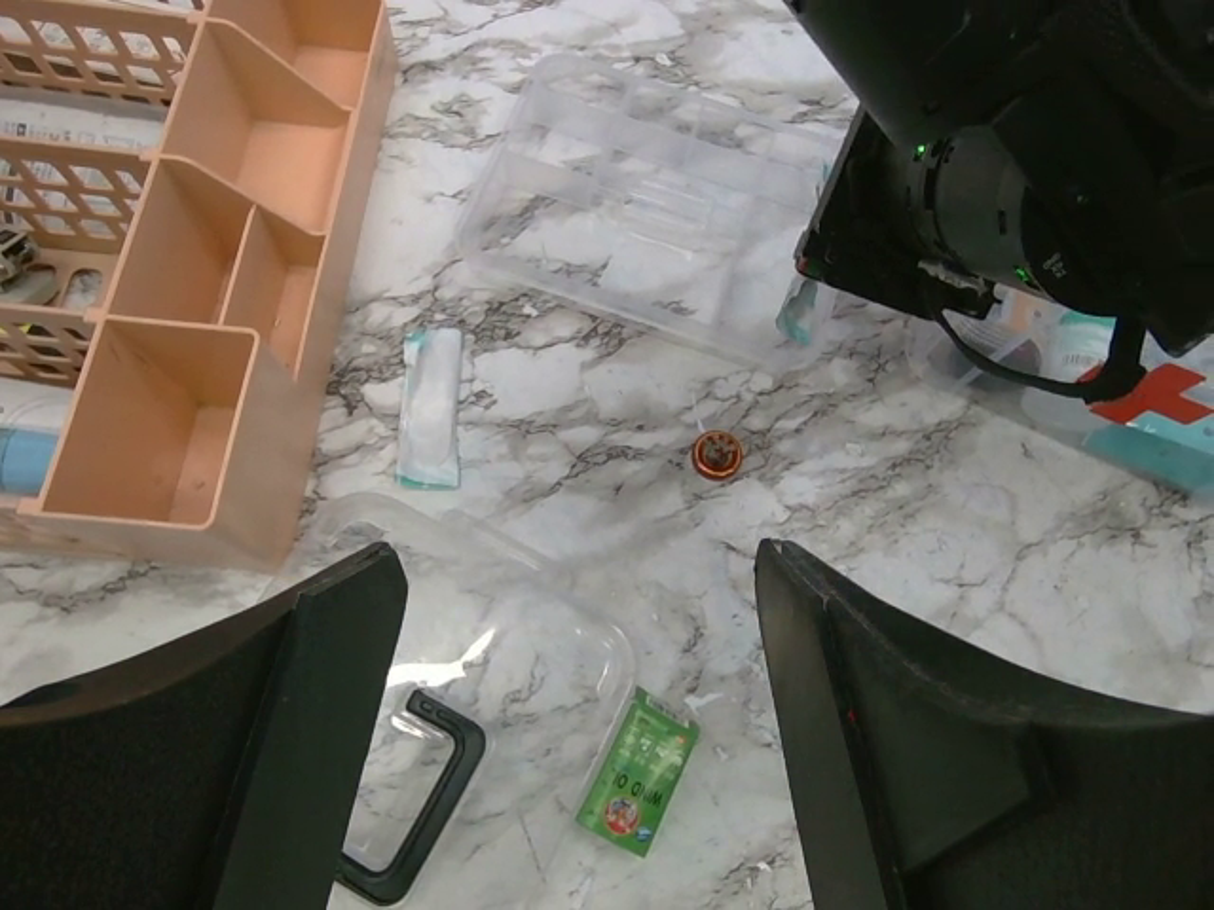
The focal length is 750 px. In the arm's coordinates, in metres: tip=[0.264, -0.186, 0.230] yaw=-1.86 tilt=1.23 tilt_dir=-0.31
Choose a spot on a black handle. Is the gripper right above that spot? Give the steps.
Black handle: at (448, 787)
Spot straight below the gripper: (558, 665)
Error right in the picture ≈ -0.046 m
Error up in the picture ≈ -0.053 m
Picture right, in the arm's axes = (cos(yaw), sin(yaw)) = (cos(-1.86), sin(-1.86)) = (-0.285, -0.958)
Picture up, in the arm's axes = (-sin(yaw), cos(yaw)) = (0.958, -0.285)
Move = error right × picture right + error up × picture up = -0.046 × (-0.285, -0.958) + (-0.053) × (0.958, -0.285) = (-0.038, 0.059) m
Goal = tip + move = (0.264, -0.186) + (-0.038, 0.059) = (0.226, -0.127) m
Distance to move = √((-0.038)² + 0.059²) = 0.070 m
Lined up (within 0.02 m)? 0.070 ≥ 0.02, so no
